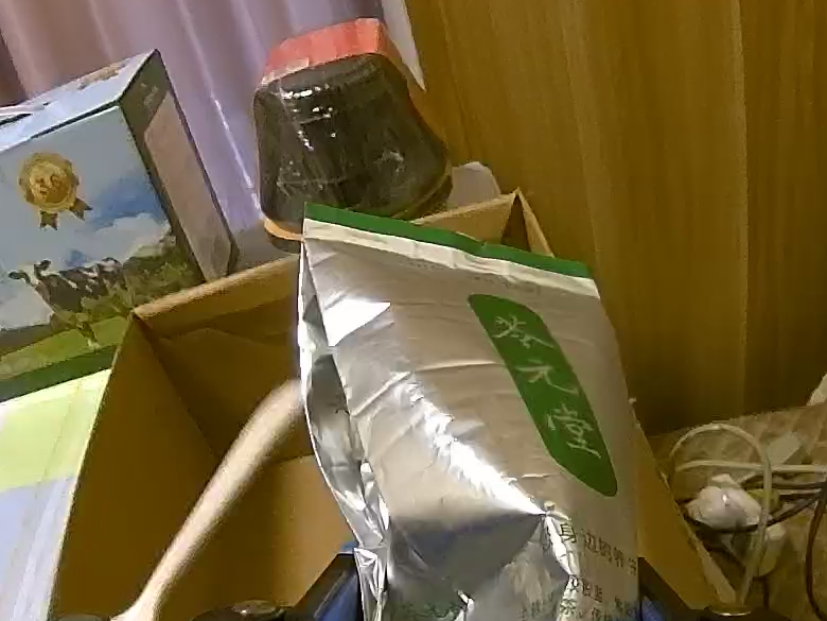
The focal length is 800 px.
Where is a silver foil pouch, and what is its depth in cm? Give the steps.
Location: (465, 394)
Opposite edges: (338, 502), (635, 495)
Apparent span = sqrt((635 - 338)**2 + (502 - 495)**2) = 297 px
Actual span ~ 5.0 cm
Depth = focal length * actual span / apparent span = 800 * 5.0 / 297 = 13.5 cm
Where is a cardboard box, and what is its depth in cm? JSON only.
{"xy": [12, 245], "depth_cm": 50.5}
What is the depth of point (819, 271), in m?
0.884
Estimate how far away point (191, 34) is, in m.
1.314
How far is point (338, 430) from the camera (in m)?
0.143
